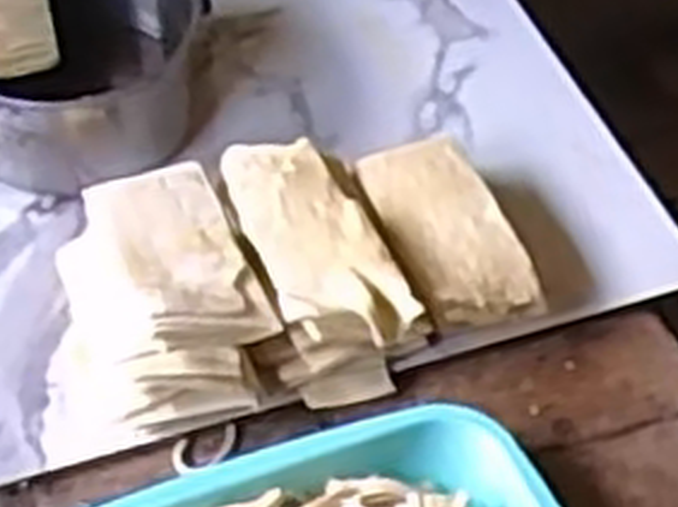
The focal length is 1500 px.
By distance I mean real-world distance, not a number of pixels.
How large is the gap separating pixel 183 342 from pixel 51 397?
0.342ft

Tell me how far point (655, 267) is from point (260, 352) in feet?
0.802

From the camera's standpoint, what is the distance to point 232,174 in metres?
0.865

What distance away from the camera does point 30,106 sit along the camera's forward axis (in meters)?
0.871

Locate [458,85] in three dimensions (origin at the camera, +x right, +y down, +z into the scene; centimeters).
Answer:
(8.1, -11.4, 102.6)

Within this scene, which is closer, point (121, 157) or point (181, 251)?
point (181, 251)

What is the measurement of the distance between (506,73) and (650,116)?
1.674ft

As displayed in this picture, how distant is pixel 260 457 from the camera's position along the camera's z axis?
78.1 centimetres

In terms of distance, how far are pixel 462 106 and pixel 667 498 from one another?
1.032 ft

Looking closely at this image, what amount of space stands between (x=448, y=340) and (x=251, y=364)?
119 millimetres

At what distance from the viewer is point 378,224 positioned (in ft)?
2.793

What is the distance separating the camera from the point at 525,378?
86.7 centimetres

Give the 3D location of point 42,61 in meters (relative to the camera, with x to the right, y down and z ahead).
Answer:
(-0.175, -0.114, 0.880)

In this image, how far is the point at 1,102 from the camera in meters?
0.878

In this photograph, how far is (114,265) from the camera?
869 millimetres

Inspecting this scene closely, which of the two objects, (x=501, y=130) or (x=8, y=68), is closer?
(x=8, y=68)

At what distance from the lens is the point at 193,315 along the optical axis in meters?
0.784

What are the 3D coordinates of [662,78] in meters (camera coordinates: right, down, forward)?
(0.323, -0.175, 1.522)

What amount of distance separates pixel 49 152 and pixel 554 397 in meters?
0.337

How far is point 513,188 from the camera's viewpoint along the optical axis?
94.8 centimetres
